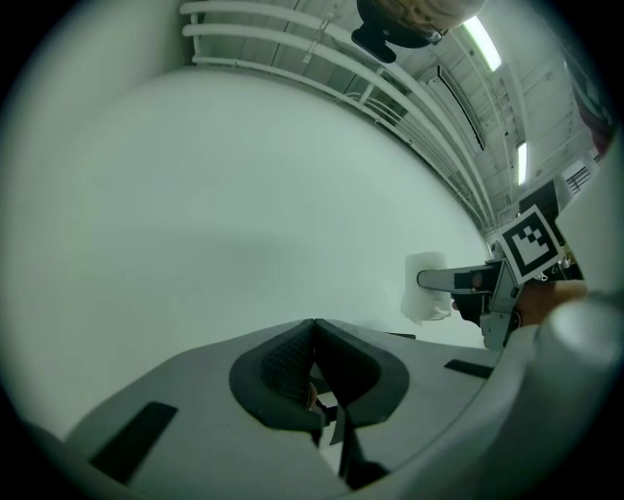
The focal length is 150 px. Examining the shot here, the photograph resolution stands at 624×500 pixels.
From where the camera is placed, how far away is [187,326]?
0.154m

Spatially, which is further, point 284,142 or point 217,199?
point 284,142

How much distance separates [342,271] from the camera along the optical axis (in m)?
0.292

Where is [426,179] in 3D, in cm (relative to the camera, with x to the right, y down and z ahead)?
(99.4, -60.2, 102.3)

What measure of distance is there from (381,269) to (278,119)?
0.616 metres

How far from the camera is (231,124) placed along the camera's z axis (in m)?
0.333

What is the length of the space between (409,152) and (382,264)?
1.518 m

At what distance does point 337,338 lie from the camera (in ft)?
0.253

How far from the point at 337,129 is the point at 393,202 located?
18.34 inches

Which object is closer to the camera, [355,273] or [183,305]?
[183,305]

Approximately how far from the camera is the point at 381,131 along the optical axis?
1068 mm

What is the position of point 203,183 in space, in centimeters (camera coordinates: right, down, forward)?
(-21.5, -12.9, 23.8)

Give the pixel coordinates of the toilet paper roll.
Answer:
[422, 293]

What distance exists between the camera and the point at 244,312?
0.643 feet

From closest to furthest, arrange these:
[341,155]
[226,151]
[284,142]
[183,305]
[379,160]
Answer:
[183,305], [226,151], [284,142], [341,155], [379,160]

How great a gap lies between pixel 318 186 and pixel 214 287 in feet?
1.050

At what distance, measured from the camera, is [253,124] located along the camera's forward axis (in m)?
0.368

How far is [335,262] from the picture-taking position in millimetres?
295
